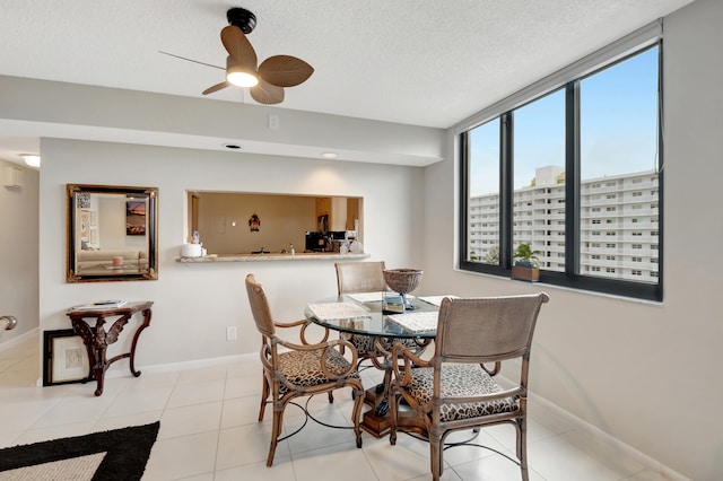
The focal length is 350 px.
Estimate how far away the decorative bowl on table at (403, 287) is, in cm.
226.2
